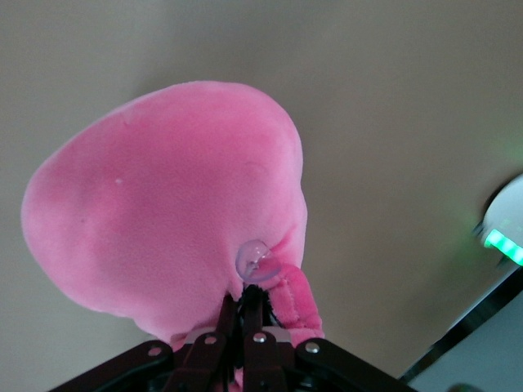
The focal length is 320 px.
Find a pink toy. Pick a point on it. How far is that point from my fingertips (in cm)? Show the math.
Where the fingertips would meet: pixel (242, 312), depth ≈ 16.4 cm
Pink toy: pixel (140, 212), depth ≈ 13.7 cm
Ahead = object depth − fingertip depth = 13.7 − 16.4 = -2.7 cm
Right of the fingertips ≈ -4.2 cm
Down from the fingertips ≈ -5.3 cm
Distance = √(ahead² + right² + down²) = √((-2.7)² + (-4.2)² + (-5.3)²) = 7.3 cm
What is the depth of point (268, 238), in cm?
14.4
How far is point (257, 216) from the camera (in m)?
0.141
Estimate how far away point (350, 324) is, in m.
0.729
